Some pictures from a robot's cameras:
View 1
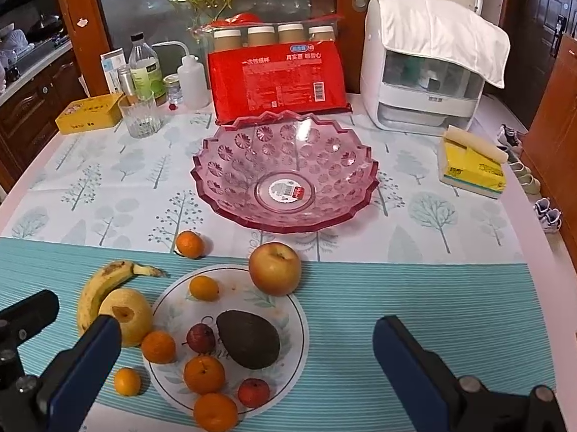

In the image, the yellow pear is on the left.
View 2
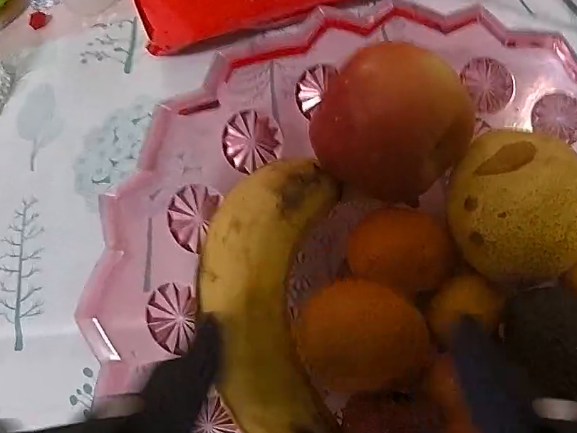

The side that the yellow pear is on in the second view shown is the right.
